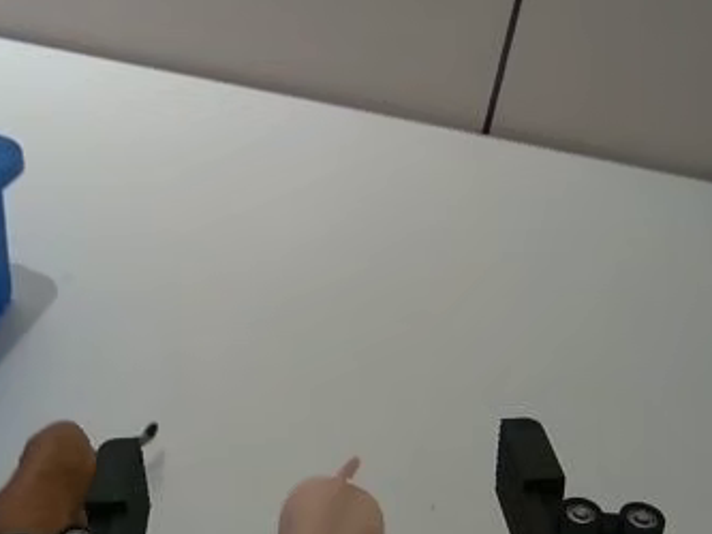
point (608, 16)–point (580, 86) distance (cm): 4.5
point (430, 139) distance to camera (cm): 51.7
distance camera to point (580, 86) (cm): 51.0
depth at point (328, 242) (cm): 41.7
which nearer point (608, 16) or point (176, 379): point (176, 379)
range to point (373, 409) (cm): 33.2
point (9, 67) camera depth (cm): 52.1
